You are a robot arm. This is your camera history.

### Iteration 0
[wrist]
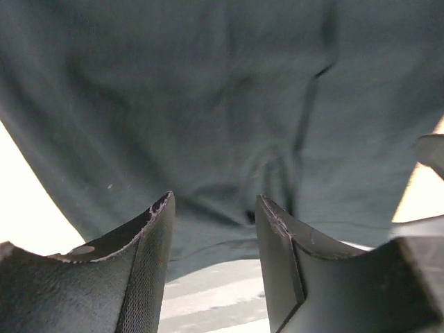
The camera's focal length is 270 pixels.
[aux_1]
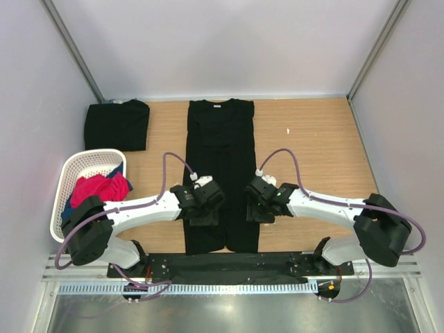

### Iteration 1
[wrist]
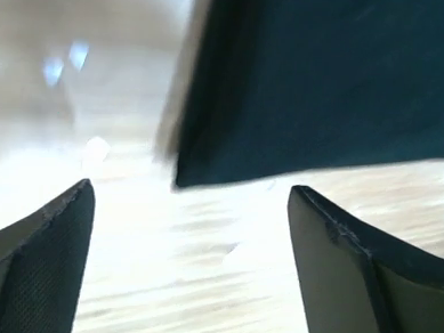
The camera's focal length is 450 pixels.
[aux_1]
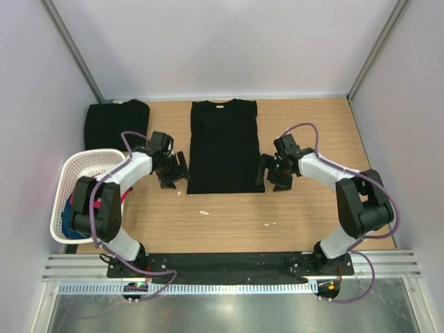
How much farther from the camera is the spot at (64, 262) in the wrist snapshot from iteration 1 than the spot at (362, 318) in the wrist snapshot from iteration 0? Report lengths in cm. 6.4 centimetres
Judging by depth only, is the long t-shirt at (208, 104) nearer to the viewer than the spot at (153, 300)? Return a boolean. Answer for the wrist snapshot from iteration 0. False
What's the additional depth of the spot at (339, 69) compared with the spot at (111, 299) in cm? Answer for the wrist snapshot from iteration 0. Roughly 9.9 centimetres
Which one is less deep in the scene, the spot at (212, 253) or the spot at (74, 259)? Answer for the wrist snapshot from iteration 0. The spot at (74, 259)
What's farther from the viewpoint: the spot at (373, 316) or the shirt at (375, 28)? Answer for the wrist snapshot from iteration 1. The shirt at (375, 28)
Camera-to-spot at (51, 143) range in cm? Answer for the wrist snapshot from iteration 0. Roughly 15.0 centimetres
